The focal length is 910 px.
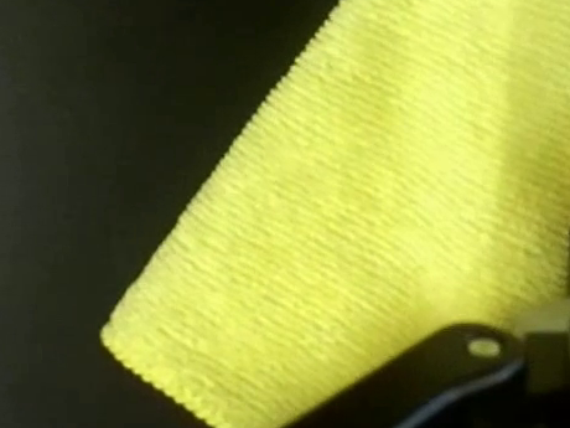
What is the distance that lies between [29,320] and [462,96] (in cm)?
12.0

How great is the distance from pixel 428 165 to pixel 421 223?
12 millimetres

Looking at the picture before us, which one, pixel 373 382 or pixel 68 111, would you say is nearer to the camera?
pixel 373 382

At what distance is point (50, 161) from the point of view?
0.22 meters

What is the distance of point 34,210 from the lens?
222 mm

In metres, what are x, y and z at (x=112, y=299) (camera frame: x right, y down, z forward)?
(-0.040, 0.020, 0.231)

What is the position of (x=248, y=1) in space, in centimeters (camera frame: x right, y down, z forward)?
(-0.8, -4.6, 20.0)

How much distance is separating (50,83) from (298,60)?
0.05 meters

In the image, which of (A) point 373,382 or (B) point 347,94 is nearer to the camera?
(A) point 373,382

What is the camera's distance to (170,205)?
0.22m

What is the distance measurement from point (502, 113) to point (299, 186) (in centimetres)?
4.4

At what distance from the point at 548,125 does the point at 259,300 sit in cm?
6.8

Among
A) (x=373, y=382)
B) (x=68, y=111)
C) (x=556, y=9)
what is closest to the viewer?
(x=373, y=382)

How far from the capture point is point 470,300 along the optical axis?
0.18m

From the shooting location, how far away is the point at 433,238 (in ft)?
0.58

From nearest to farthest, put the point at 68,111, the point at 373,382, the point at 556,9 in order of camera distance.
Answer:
the point at 373,382
the point at 556,9
the point at 68,111

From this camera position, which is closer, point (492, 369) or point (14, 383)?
point (492, 369)

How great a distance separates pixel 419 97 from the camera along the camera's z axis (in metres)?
0.18

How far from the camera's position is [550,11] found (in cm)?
16.6

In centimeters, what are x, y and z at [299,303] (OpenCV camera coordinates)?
(0.3, 1.8, 18.6)

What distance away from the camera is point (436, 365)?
0.379ft

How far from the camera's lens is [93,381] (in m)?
0.24
